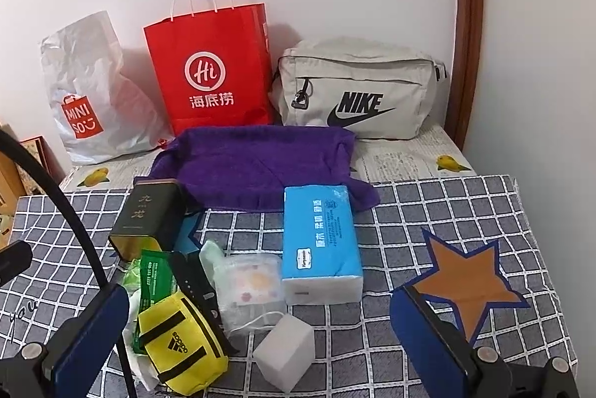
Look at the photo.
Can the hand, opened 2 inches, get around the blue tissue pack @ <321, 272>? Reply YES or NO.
NO
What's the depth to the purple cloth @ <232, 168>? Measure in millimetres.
It's roughly 568 millimetres from the lens.
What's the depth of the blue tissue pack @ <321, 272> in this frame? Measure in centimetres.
Roughly 31 centimetres from the viewpoint.
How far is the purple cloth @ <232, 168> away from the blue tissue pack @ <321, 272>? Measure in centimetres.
About 31 centimetres, straight-line.
